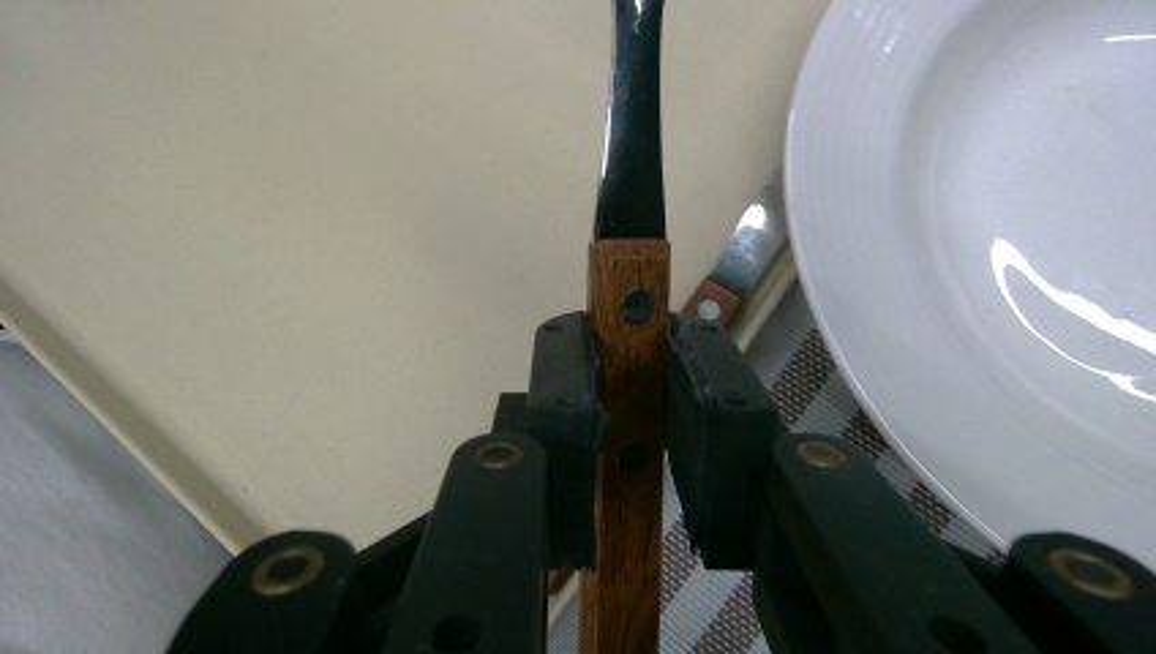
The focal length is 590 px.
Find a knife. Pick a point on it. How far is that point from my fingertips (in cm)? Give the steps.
Where the fingertips would meet: at (623, 360), depth ~ 11.2 cm
Knife: at (756, 246), depth ~ 17.1 cm
Forward = object depth - fingertip depth = 17.1 - 11.2 = 5.9 cm
Right of the fingertips ~ 4.3 cm
Down from the fingertips ~ -3.0 cm
Total distance = sqrt(forward**2 + right**2 + down**2) = sqrt(5.9**2 + 4.3**2 + (-3.0)**2) = 7.9 cm
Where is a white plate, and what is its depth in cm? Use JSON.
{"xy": [974, 134], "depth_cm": 16.6}
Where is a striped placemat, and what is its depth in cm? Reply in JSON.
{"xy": [707, 614], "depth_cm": 15.7}
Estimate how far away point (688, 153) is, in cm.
18.6
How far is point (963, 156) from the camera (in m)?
0.165
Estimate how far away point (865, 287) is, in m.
0.140
